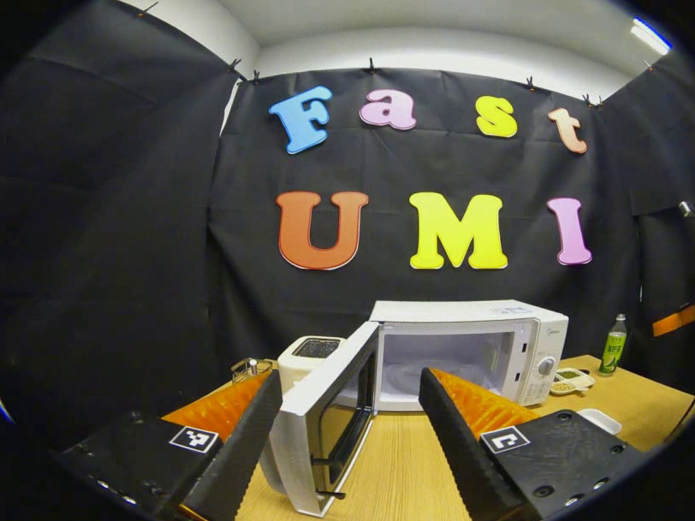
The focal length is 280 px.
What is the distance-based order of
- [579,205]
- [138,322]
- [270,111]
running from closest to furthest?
[138,322] < [579,205] < [270,111]

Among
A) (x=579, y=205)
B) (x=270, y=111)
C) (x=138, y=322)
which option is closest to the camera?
(x=138, y=322)

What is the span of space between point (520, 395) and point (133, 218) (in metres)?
1.112

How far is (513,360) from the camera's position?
0.423 metres

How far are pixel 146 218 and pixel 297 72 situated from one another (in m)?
1.017

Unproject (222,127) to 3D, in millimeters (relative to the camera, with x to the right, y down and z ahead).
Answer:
(-544, -644, 953)

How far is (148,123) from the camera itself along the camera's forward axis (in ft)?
1.968

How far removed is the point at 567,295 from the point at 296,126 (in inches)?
49.92

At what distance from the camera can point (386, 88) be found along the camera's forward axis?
0.932 metres

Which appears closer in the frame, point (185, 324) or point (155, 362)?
point (155, 362)

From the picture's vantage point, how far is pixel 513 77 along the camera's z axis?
87.9 cm

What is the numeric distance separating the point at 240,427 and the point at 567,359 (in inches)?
39.26

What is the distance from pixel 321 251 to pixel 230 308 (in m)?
0.424

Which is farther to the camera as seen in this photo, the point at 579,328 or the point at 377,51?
the point at 377,51

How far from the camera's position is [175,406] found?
71.1cm

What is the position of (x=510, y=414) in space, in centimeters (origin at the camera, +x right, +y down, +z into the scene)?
(6.6, 7.3, 8.1)

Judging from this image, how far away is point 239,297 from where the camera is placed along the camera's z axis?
0.942m

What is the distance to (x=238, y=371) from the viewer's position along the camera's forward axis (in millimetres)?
575

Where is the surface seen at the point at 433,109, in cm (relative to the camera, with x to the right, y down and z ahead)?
(33.6, -67.8, 89.3)

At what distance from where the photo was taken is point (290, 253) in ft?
3.009

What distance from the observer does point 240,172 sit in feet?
3.123

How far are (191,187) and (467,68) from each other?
1379 millimetres
